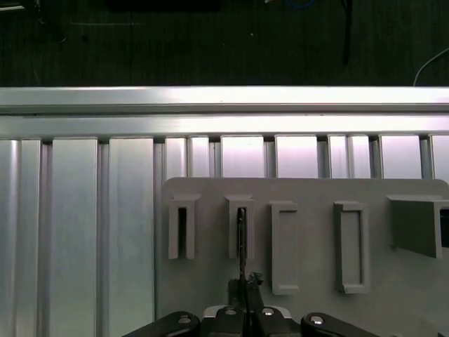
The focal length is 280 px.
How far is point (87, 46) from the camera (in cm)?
101.0
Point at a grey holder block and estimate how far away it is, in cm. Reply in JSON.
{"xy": [349, 213], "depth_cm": 18.5}
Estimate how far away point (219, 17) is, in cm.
103.6
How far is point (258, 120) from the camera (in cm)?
20.1
